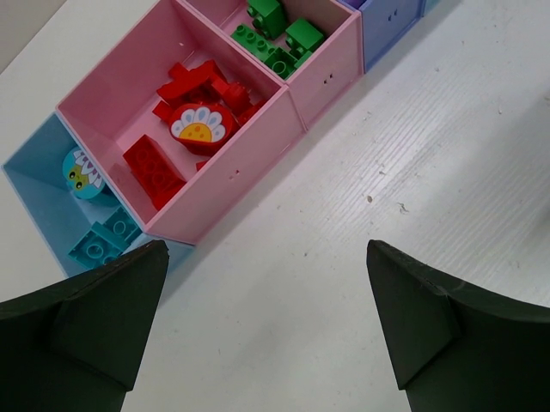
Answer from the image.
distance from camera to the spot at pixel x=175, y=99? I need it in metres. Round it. Close to 0.32 m.
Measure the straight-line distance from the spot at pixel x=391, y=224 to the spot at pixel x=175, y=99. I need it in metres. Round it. I get 0.23 m.
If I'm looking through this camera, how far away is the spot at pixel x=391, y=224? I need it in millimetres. 270 mm.
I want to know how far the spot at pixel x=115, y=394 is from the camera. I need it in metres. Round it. Around 0.11 m.
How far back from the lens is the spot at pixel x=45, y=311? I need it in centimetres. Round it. It's 7 cm away.
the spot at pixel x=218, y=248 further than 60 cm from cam No.
